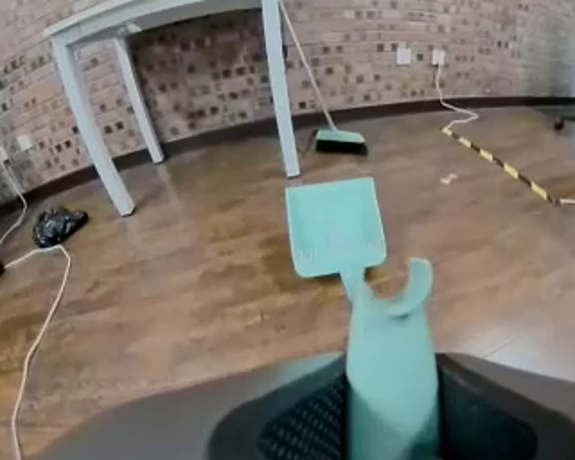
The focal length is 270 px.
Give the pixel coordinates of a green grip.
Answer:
(390, 414)

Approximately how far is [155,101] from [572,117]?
2.490 meters

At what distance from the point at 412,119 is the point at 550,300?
135.0 cm

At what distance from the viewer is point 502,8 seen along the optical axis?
106.6 cm

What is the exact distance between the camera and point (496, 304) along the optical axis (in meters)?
0.474

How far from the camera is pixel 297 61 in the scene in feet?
4.356

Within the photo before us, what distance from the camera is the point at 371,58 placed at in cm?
132.4

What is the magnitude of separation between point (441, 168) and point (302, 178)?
22.60 inches

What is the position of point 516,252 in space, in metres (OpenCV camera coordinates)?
(0.608, 0.070, 0.558)

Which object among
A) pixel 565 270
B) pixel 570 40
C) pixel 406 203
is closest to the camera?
pixel 565 270

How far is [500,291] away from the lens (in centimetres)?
49.2

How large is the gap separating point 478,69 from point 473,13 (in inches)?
15.23

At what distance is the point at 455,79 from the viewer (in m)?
1.393

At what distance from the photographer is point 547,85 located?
4.524ft

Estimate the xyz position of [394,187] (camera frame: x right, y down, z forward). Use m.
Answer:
(0.378, -0.155, 0.916)

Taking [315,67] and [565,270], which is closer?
[565,270]

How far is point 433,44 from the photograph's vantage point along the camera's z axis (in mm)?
1258
